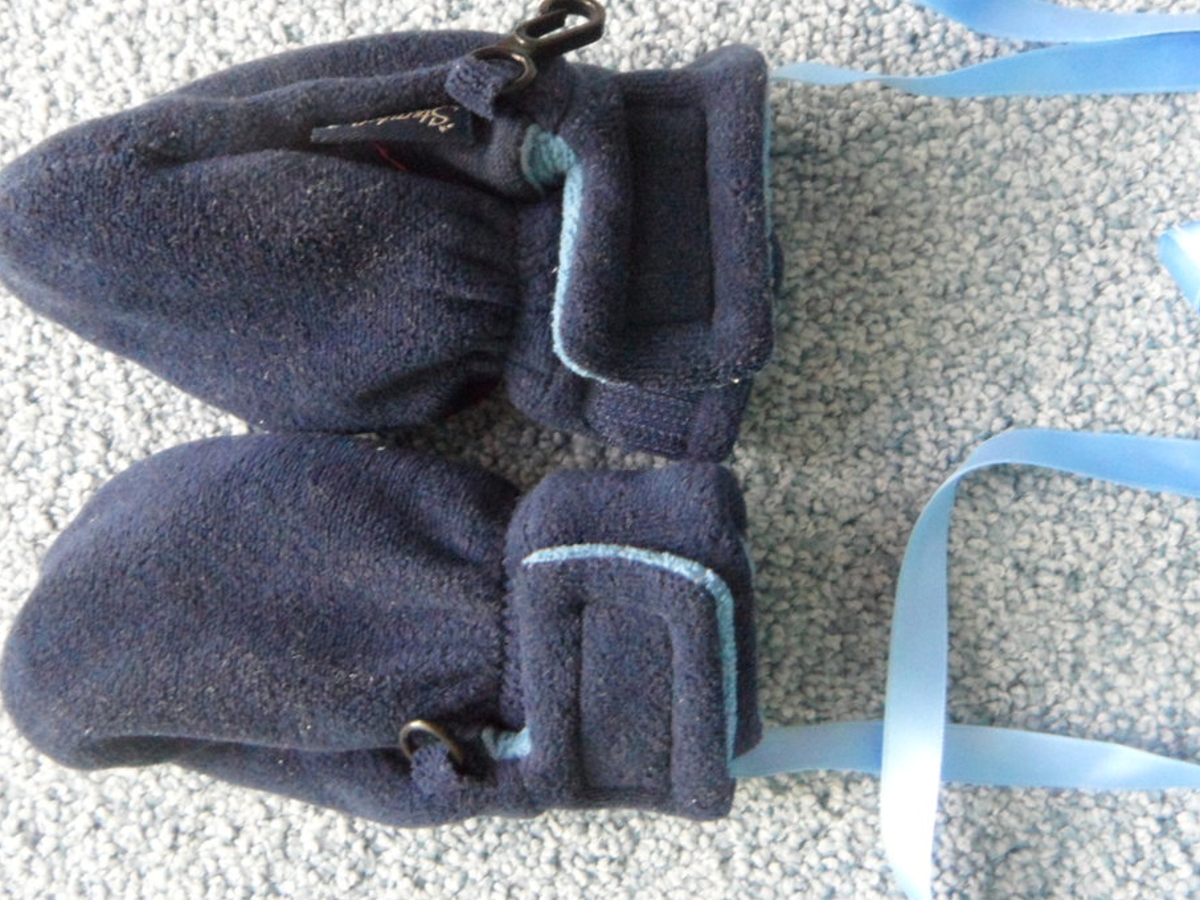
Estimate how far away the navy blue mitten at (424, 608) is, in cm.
24.6
